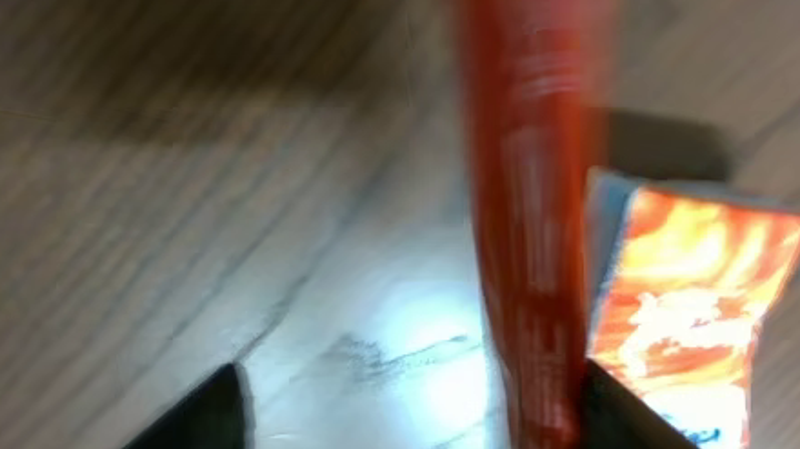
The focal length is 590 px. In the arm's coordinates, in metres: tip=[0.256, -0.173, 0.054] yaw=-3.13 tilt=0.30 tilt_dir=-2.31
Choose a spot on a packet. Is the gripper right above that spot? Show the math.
Packet: at (699, 246)
Spot straight below the gripper: (349, 278)
Offset right in the image ≈ 0.082 m
Offset up in the image ≈ 0.012 m
Image right, in the arm's axes = (cos(yaw), sin(yaw)) = (cos(-3.13), sin(-3.13)) = (-1.000, -0.012)
Image up, in the arm's axes = (-sin(yaw), cos(yaw)) = (0.012, -1.000)
Move = offset right × image right + offset up × image up = 0.082 × (-1.000, -0.012) + 0.012 × (0.012, -1.000) = (-0.082, -0.013) m
Goal = tip + move = (0.256, -0.173) + (-0.082, -0.013) = (0.174, -0.186) m
Length of the move = √((-0.082)² + (-0.013)²) = 0.083 m
Lined up (within 0.02 m)? 0.083 ≥ 0.02, so no
